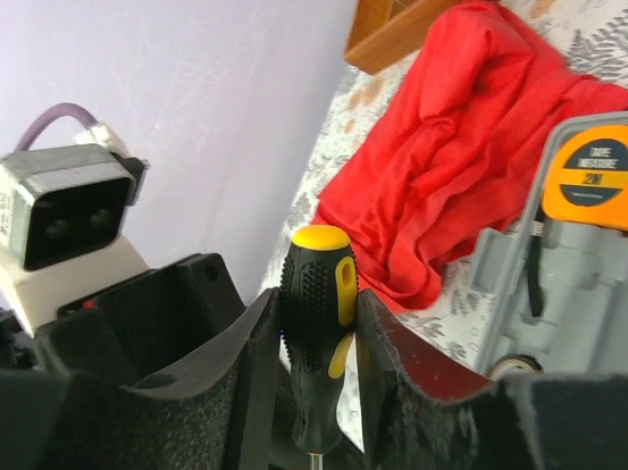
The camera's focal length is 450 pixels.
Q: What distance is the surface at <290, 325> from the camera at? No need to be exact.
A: Around 14 cm.
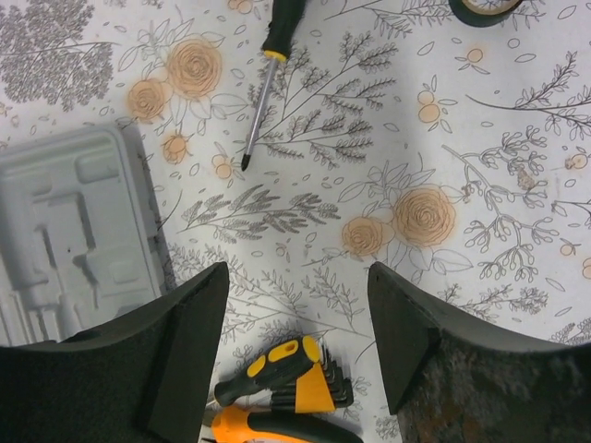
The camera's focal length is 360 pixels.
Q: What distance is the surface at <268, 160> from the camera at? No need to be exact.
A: Around 24 cm.
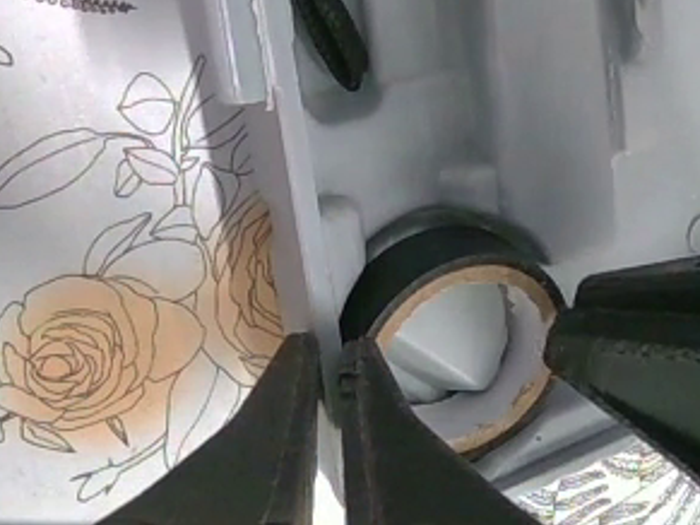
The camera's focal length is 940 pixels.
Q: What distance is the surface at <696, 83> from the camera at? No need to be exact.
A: Around 19 cm.
